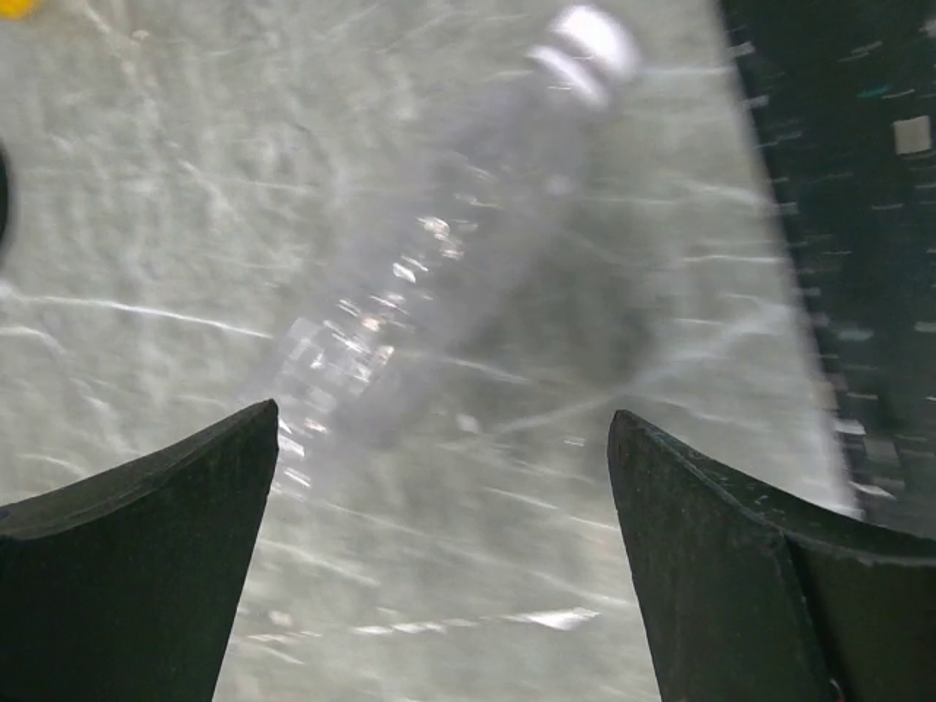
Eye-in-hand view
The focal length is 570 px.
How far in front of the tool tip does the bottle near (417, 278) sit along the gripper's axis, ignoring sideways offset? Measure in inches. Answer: Approx. 4.3in.
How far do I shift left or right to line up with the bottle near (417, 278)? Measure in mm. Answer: Best guess: 17mm left.
